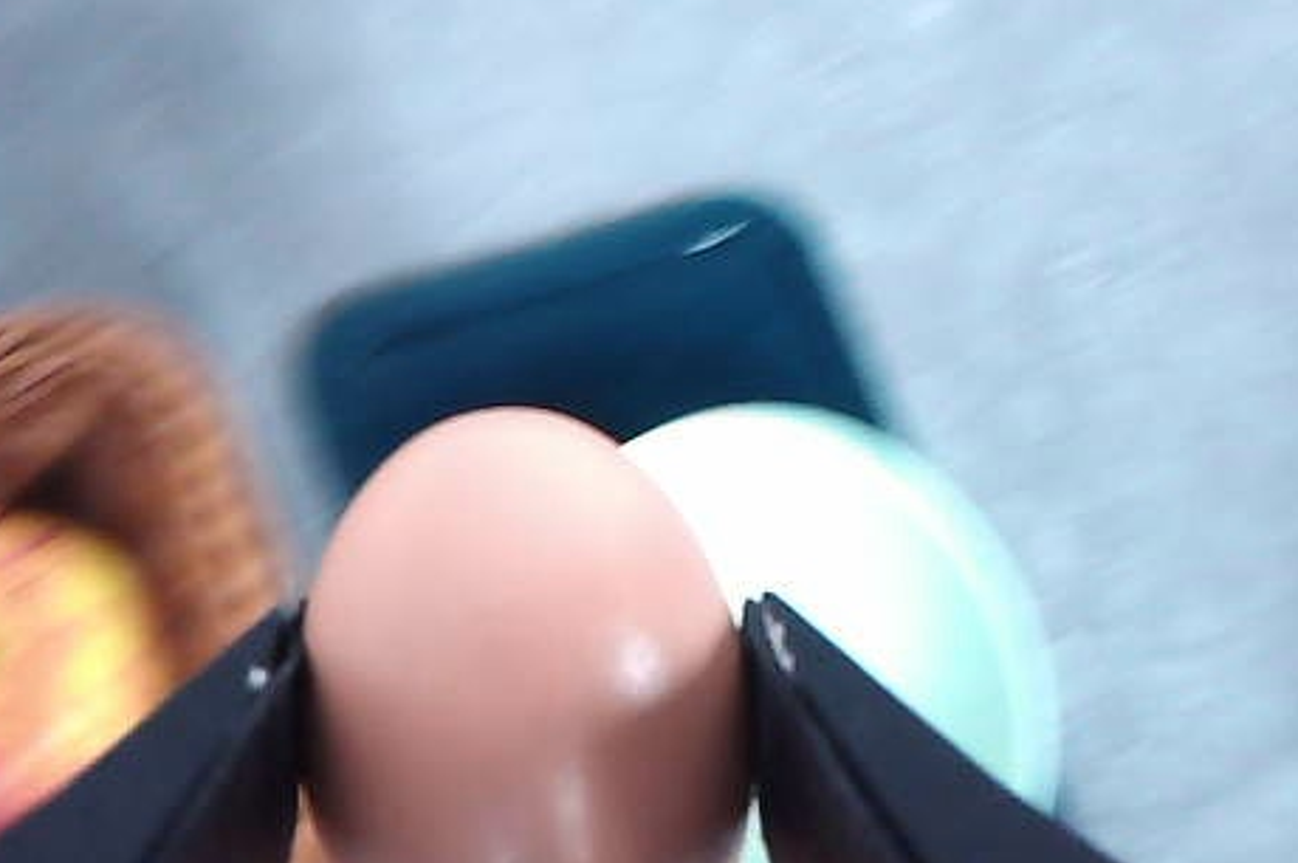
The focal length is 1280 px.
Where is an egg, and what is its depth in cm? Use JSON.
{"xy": [523, 650], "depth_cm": 10.2}
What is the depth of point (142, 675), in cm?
25.8
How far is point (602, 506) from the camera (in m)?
0.11
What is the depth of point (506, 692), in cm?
10.1
